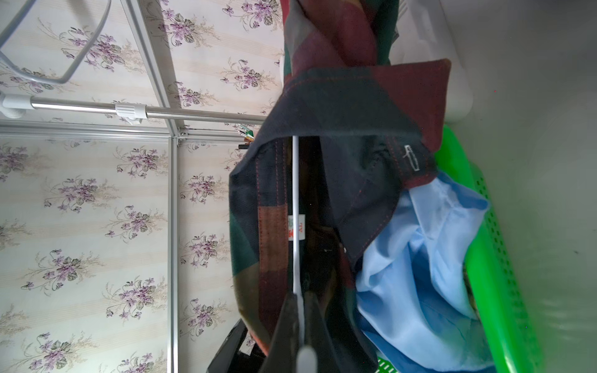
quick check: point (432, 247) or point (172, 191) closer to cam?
point (432, 247)
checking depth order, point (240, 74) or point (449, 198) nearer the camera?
point (449, 198)
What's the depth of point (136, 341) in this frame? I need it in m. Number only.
0.663
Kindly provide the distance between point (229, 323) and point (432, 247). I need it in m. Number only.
0.836
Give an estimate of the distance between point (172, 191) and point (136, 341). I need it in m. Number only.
0.457
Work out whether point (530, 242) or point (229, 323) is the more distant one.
point (229, 323)
